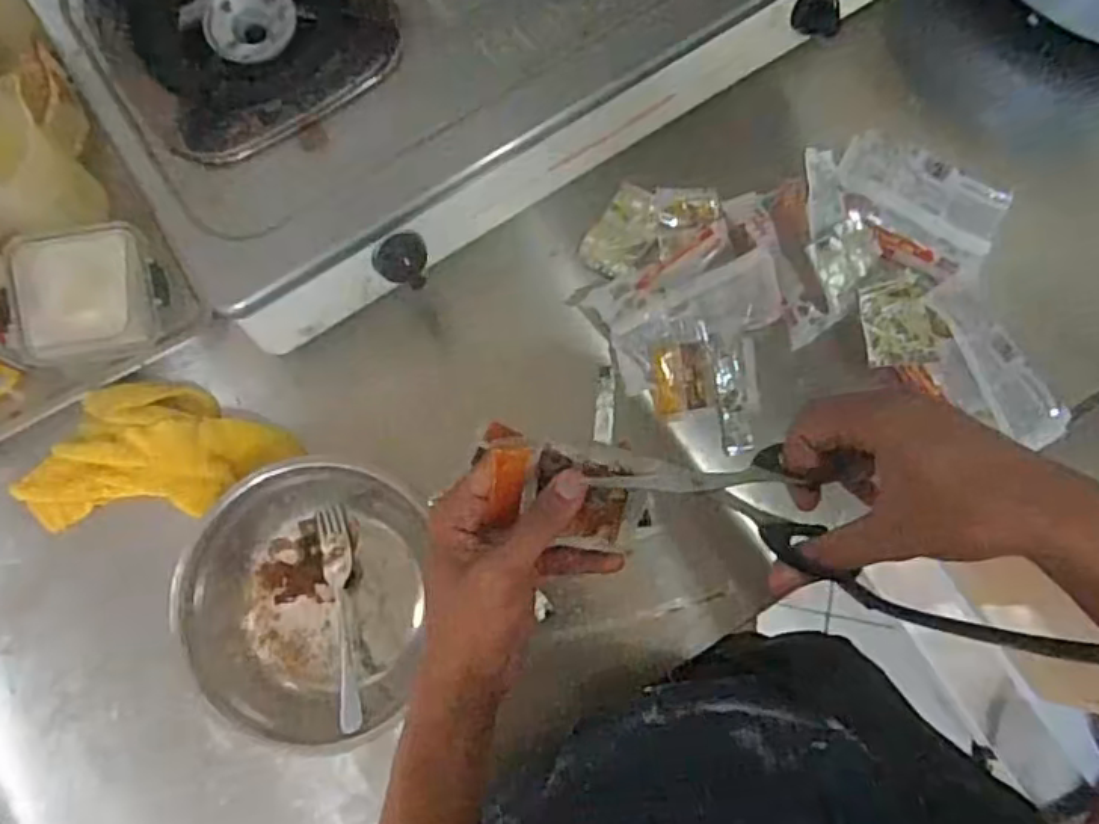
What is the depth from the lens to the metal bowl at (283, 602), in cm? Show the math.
Edge pixels: (304, 457), (304, 749)
Physical size parallel to the image plane ≈ 22.9 cm
Size in pixels = 749 − 457 = 292 px
Focal length ≈ 840 px
Distance from the camera = focal length × physical size / size in pixels = 840 × 22.9 / 292 = 65.9 cm
